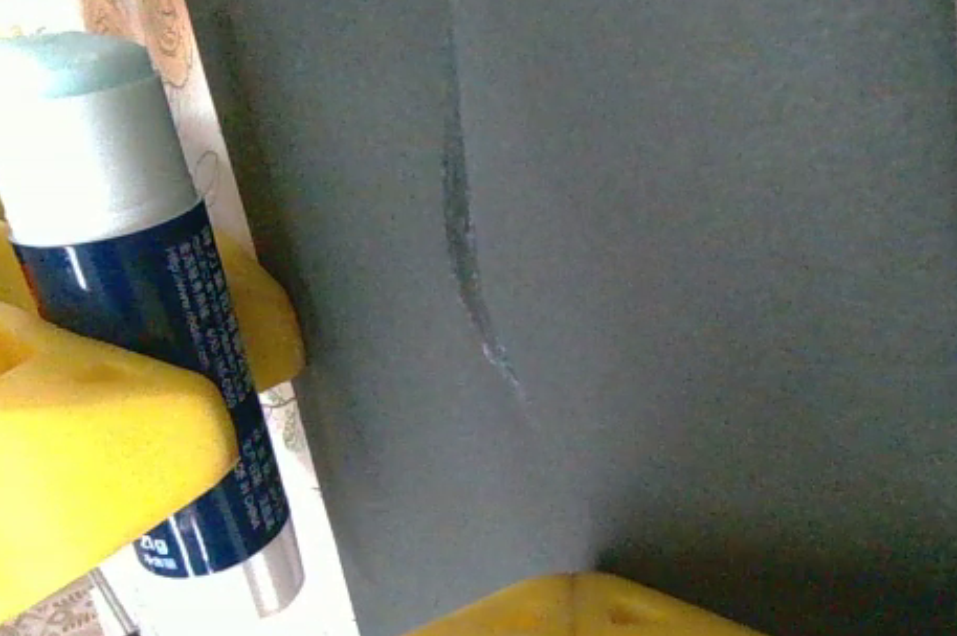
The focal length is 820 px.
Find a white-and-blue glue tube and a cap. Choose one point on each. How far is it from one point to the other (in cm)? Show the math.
White-and-blue glue tube: at (107, 218), depth: about 10.4 cm
Cap: at (84, 145), depth: about 10.1 cm
Gap across the image: about 0.9 cm
Depth gap = 10.4 - 10.1 = 0.3 cm
Distance = sqrt(gap across the image^2 + depth gap^2) = sqrt(0.9^2 + 0.3^2) = 0.9 cm
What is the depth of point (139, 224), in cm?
10.7
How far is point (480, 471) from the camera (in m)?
0.104
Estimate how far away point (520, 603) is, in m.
0.081
